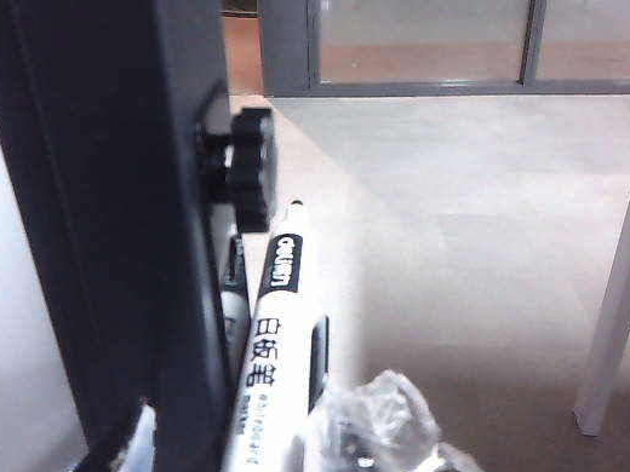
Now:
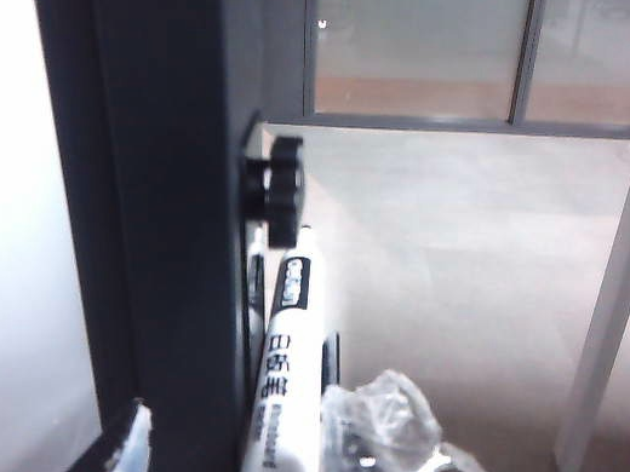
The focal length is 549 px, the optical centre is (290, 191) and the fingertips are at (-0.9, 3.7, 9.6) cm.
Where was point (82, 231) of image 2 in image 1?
[37, 231]
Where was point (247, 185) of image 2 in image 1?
[207, 164]
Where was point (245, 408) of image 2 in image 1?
[226, 398]
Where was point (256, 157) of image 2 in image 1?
[217, 134]
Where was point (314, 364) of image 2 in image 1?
[303, 352]
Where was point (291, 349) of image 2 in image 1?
[280, 334]
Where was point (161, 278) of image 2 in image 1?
[118, 268]
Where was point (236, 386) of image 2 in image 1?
[210, 376]
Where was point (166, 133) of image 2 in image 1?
[102, 112]
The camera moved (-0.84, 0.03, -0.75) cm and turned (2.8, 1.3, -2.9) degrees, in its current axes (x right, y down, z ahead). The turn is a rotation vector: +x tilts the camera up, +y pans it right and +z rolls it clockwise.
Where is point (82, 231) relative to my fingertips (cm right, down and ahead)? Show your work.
Match in image 1: (37, 231)
Lens distortion: small
Without the rotation = (37, 231) rotated by (-2.8, -1.3, 2.9) degrees = (18, 245)
Shift in x = 18 - 82 = -64 px
Pixels from centre = 18 - 290 = -272 px
Depth = (focal length * move right - pixels from centre * move ahead) / shift = (549 * (-0.84) - (-272) * (-0.75)) / (-64) = (-461.16 - 204) / (-64) = -665.16 / (-64) = 10.4 cm
Right of the camera = (x - centre x) * depth / focal length = (82 - 290) * 10.4 / 549 = -3.9 cm
Down from the camera = (y - centre y) * depth / focal length = (231 - 191) * 10.4 / 549 = 0.8 cm
From the fingertips = (right, down, depth) - fingertips = (-3.9, 0.8, 10.4) - (-0.9, 3.7, 9.6) = (-3.0, -2.9, 0.8) cm
Would closing now pinch that exact spot? no
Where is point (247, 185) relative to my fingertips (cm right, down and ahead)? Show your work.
Match in image 1: (207, 164)
Lens distortion: small
Without the rotation = (207, 164) rotated by (-2.8, -1.3, 2.9) degrees = (195, 186)
Shift in x = 195 - 247 = -52 px
Pixels from centre = 195 - 290 = -95 px
Depth = (focal length * move right - pixels from centre * move ahead) / shift = (549 * (-0.84) - (-95) * (-0.75)) / (-52) = (-461.16 - 71.25) / (-52) = -532.41 / (-52) = 10.2 cm
Right of the camera = (x - centre x) * depth / focal length = (247 - 290) * 10.2 / 549 = -0.8 cm
Down from the camera = (y - centre y) * depth / focal length = (185 - 191) * 10.2 / 549 = -0.1 cm
From the fingertips = (right, down, depth) - fingertips = (-0.8, -0.1, 10.2) - (-0.9, 3.7, 9.6) = (0.1, -3.8, 0.6) cm
Would closing now pinch that exact spot? no
